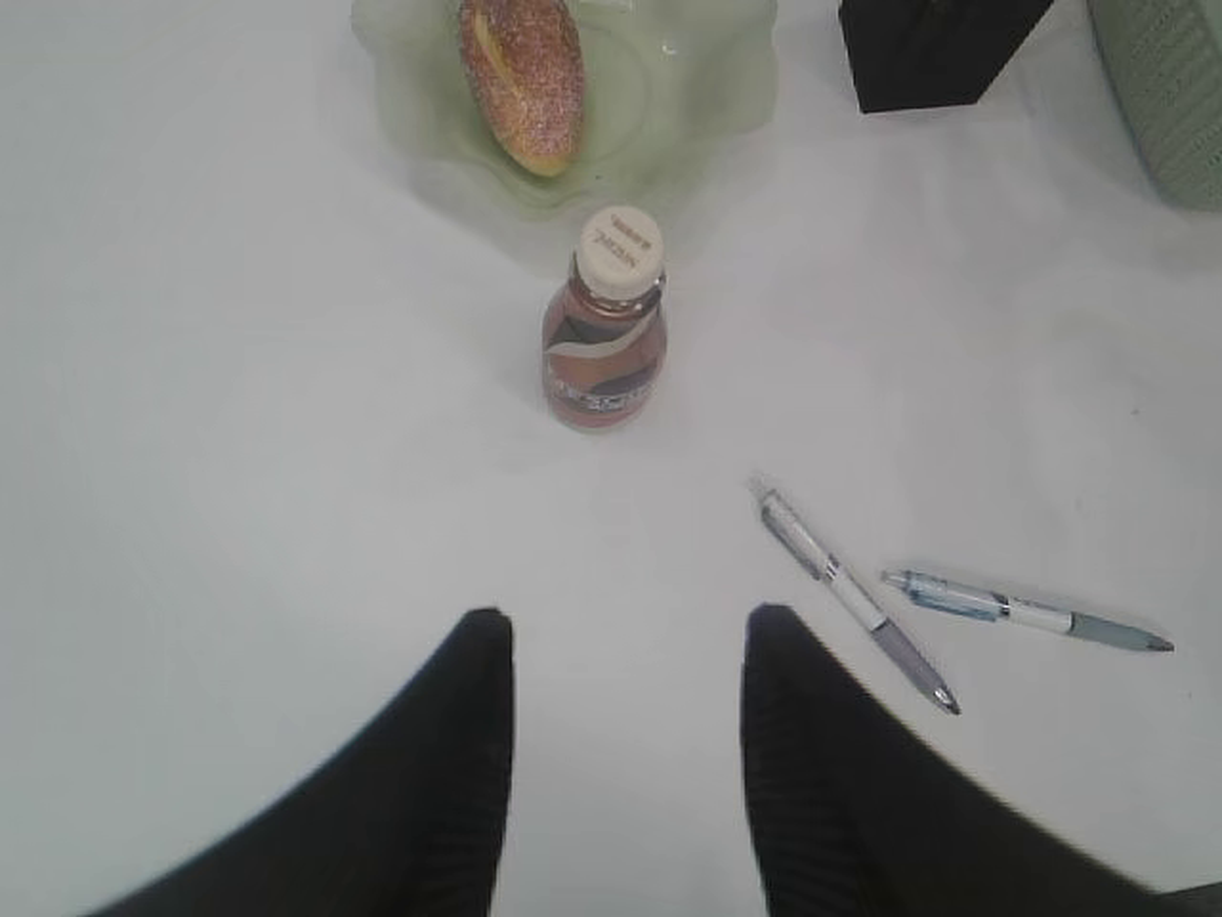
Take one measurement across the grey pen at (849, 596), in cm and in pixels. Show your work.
Real size ≈ 14.7 cm
Edges: (750, 485), (956, 714)
Size in pixels = √((956 - 750)² + (714 - 485)²) = 308 px
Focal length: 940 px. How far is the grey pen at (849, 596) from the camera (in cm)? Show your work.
Distance from the camera = focal length × real size / size in pixels = 940 × 14.7 / 308 = 44.9 cm
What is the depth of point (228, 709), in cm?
43.9
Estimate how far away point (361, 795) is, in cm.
7.7
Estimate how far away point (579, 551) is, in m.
0.469
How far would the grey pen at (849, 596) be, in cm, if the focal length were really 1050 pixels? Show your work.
Distance from the camera = focal length × real size / size in pixels = 1050 × 14.7 / 308 = 50.1 cm
